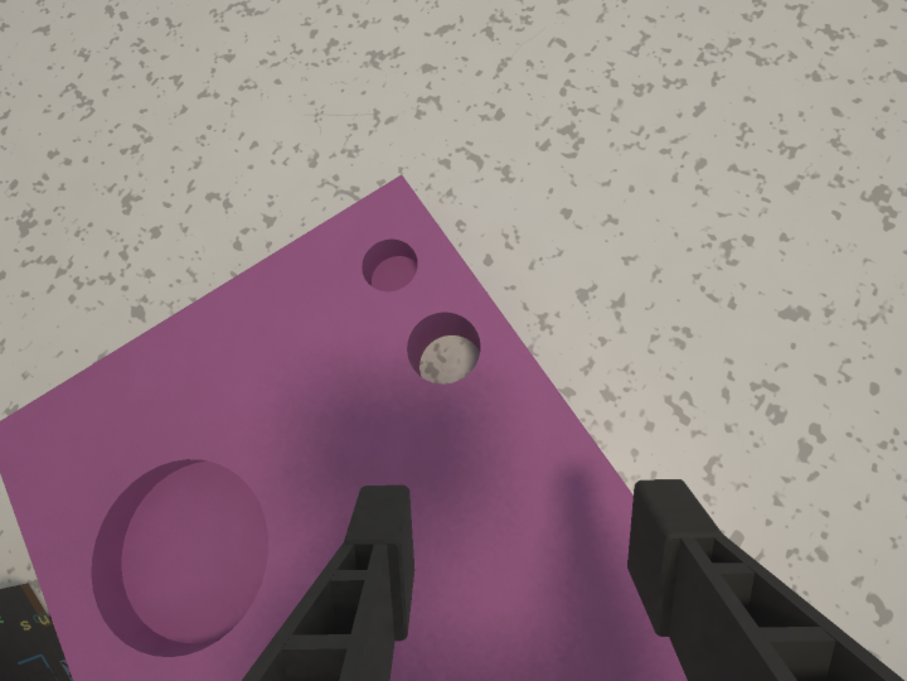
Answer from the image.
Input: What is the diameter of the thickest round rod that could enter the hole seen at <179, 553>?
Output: 5 cm
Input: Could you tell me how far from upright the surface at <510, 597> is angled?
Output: 90 deg
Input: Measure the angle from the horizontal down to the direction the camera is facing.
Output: 74 deg
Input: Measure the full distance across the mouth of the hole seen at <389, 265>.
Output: 2 cm
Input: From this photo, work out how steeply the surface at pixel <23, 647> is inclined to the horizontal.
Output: 90 deg
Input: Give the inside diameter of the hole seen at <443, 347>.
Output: 2 cm
